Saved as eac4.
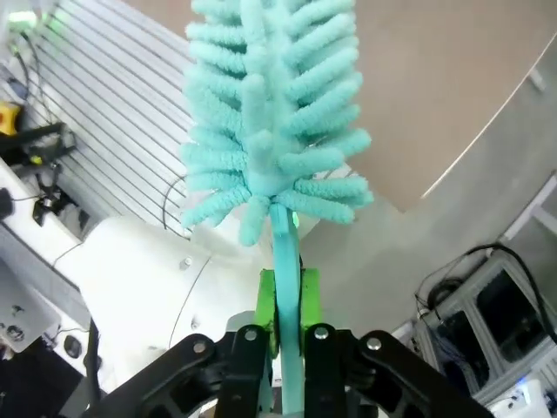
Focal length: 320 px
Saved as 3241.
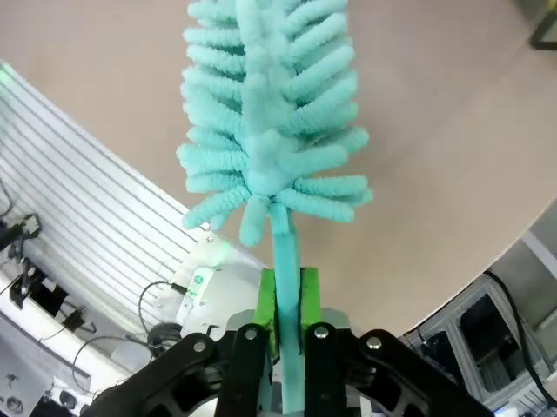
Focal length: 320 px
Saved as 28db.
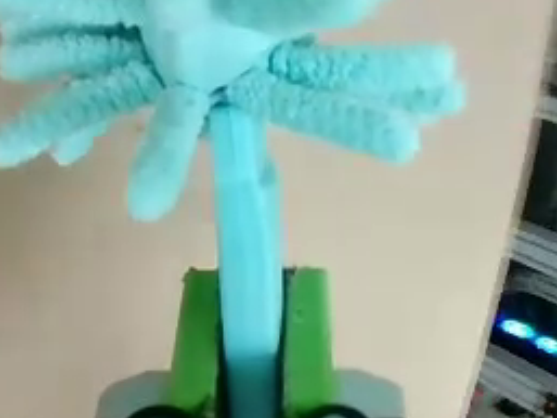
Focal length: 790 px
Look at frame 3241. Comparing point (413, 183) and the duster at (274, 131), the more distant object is point (413, 183).
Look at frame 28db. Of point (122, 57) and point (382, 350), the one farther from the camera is point (382, 350).
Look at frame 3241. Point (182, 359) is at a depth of 9 cm.
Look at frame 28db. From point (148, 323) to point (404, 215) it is 13 cm.
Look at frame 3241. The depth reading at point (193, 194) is 34 cm.
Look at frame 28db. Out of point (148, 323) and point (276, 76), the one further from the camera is point (148, 323).
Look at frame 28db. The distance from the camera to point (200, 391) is 12 cm.
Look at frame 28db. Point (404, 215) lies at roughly 33 cm from the camera.
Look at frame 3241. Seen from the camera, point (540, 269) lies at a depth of 128 cm.
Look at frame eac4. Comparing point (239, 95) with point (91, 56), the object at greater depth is point (91, 56).
